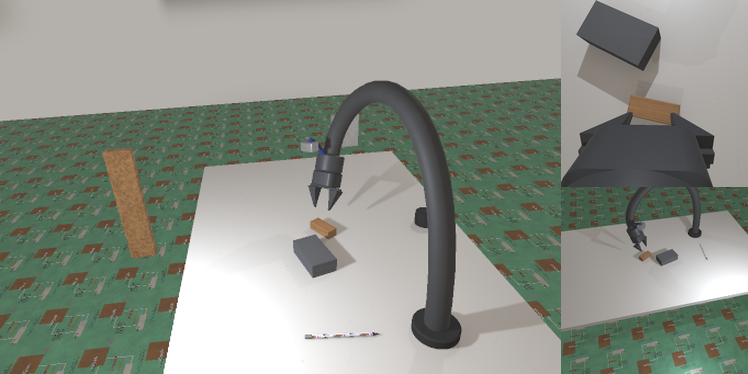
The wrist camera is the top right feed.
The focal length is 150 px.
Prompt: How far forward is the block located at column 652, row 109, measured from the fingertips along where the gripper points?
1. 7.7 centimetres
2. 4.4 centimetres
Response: 2. 4.4 centimetres

